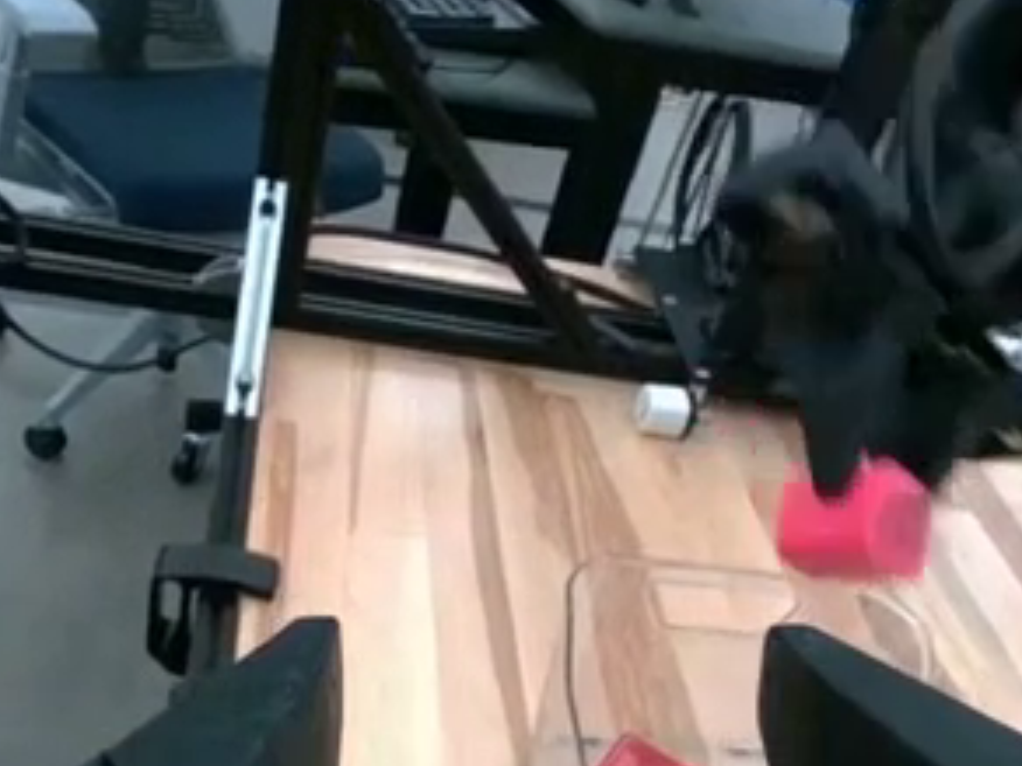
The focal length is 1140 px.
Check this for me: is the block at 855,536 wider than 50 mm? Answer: no
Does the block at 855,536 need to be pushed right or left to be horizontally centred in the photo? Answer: left
